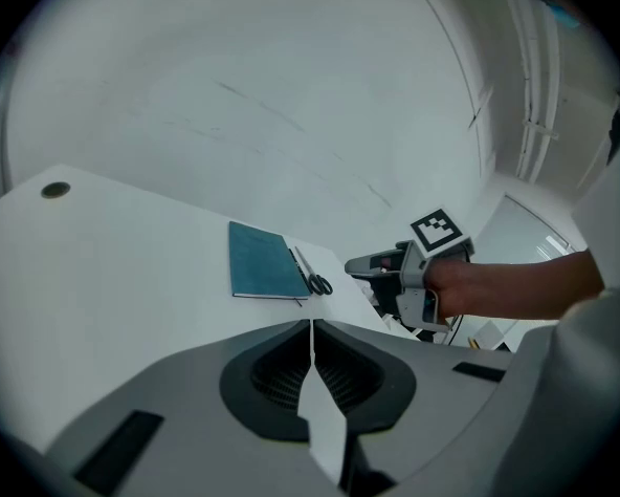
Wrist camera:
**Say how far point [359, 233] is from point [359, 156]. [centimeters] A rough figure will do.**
45 centimeters

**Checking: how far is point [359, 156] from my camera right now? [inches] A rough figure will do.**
25 inches

